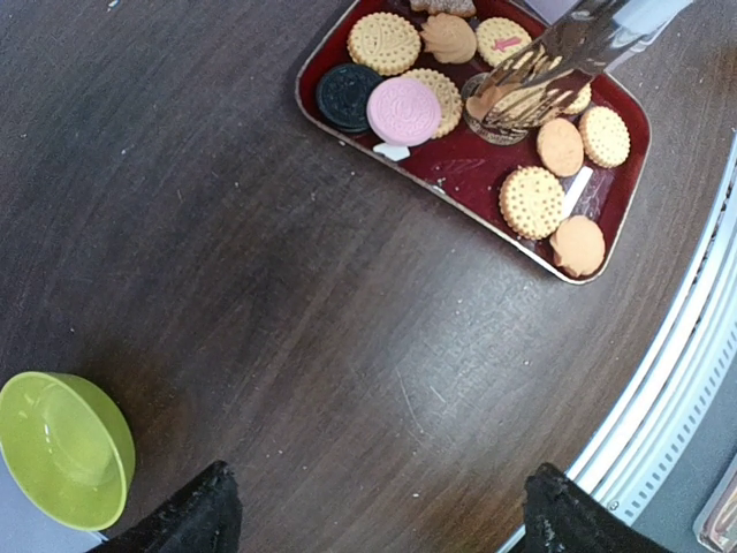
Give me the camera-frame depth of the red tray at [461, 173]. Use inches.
9.4 in

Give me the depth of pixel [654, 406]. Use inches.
10.8 in

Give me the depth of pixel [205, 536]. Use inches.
2.9 in

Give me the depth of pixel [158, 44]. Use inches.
8.4 in

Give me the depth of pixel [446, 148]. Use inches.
9.3 in

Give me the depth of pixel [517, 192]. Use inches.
9.2 in

